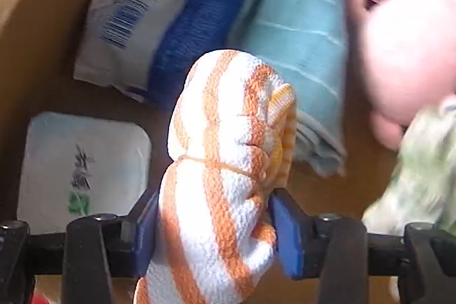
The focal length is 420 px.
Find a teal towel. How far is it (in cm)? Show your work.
Location: (296, 29)
Endpoints: (239, 47), (346, 47)
Size in pixels = 346 - 239 = 107 px
Physical size: about 7.0 cm
Depth = focal length * physical size / size in pixels = 420 * 7.0 / 107 = 27.5 cm
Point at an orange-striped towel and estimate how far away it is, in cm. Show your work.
Location: (231, 139)
Endpoints: (164, 177), (267, 198)
Size in pixels = sqrt((267 - 164)^2 + (198 - 177)^2) = 105 px
Physical size: about 3.3 cm
Depth = focal length * physical size / size in pixels = 420 * 3.3 / 105 = 13.2 cm
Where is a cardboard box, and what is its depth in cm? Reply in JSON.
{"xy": [12, 73], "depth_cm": 17.6}
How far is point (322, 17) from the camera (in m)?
0.266
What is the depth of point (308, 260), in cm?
9.7
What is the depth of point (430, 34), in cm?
25.4
